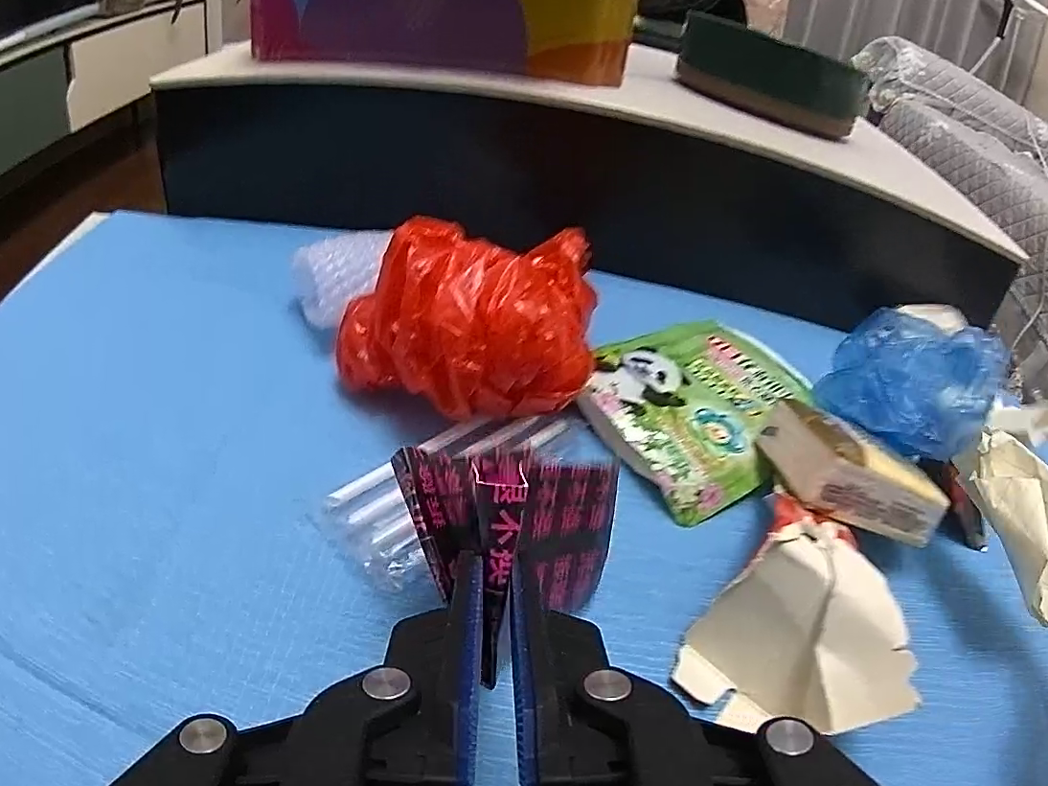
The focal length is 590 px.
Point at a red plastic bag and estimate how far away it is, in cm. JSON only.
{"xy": [470, 335], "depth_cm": 19.0}
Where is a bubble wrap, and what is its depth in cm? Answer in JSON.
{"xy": [327, 287], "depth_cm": 25.0}
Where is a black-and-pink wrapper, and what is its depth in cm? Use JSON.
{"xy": [509, 512], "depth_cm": 12.0}
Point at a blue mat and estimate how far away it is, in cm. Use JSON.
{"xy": [20, 469], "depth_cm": 18.5}
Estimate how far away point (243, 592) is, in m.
0.171
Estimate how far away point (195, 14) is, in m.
1.200
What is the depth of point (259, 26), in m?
0.292
